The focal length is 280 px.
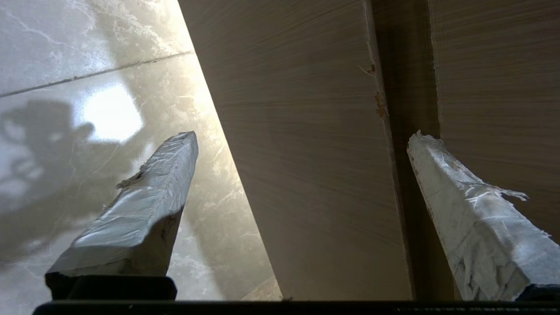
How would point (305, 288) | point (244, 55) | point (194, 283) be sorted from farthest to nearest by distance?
point (194, 283) > point (305, 288) > point (244, 55)

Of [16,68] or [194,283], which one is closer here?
[16,68]

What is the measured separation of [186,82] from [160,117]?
7.3 centimetres

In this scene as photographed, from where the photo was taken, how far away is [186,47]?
46.7 cm

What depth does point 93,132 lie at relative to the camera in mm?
410

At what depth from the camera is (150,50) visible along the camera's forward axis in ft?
1.442

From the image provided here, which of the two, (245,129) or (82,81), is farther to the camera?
(82,81)

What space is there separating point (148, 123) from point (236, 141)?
0.707 ft

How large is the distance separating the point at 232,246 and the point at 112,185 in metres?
0.249

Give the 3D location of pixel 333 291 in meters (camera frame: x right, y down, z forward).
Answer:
(0.055, 0.138, 0.293)

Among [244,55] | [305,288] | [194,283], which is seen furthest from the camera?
[194,283]

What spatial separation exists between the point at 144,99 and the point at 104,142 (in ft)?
0.290

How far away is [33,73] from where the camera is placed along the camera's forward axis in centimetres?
36.8

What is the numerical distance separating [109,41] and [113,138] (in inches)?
5.59

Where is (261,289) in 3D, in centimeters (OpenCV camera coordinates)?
(-4.2, 28.3, 61.0)

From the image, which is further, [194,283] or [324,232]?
[194,283]

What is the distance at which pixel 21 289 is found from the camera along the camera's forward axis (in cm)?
38.5

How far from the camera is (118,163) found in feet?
1.420

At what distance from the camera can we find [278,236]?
13.38 inches

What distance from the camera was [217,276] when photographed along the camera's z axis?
552mm

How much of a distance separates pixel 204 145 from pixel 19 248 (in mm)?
291

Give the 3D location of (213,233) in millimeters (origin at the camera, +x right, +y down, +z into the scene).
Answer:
(-128, 142, 536)

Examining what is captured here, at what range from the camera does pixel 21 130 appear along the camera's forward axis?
0.368 meters
